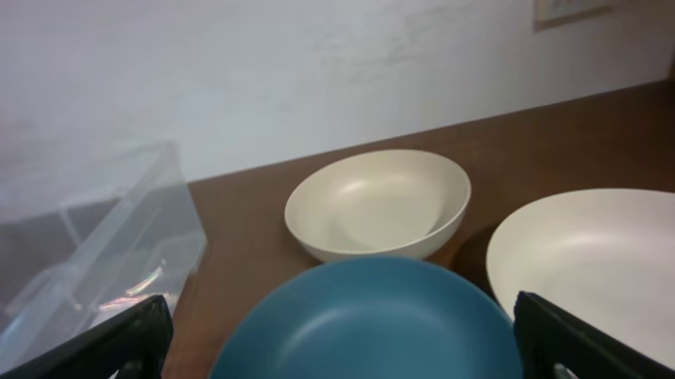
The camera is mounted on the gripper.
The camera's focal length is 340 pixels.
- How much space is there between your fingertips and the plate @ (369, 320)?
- 20.1 cm
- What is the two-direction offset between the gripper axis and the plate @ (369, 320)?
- right 2.8 cm, down 14.4 cm
